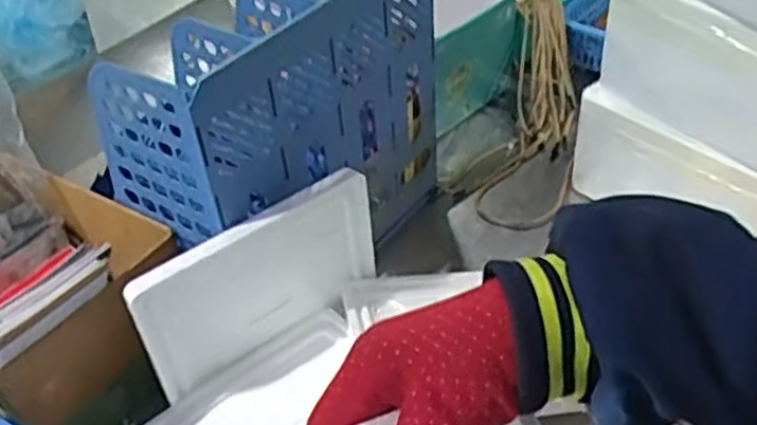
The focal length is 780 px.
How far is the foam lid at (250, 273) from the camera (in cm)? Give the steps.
Endpoints: (143, 346), (370, 218)
True size ≈ 23.0 cm
Size in the image = √((370 - 143)² + (346 - 218)²) = 261 px
Distance = focal length × true size / size in the image = 780 × 23.0 / 261 = 68.7 cm
